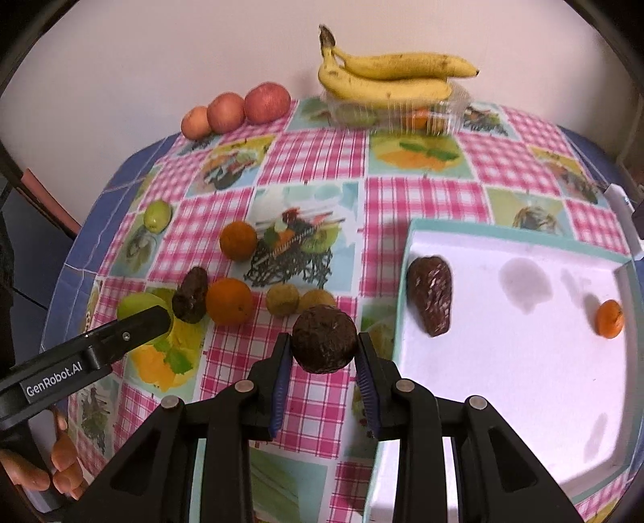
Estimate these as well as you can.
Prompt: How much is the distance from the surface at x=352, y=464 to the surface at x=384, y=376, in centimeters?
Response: 11.1 centimeters.

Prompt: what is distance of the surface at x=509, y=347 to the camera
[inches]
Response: 5.6 inches.

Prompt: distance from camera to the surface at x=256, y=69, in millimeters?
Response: 331 millimeters.

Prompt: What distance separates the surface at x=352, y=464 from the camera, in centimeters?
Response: 13.5 centimeters.

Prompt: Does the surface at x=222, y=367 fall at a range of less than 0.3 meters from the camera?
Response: Yes.

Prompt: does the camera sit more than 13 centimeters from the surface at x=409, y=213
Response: Yes.

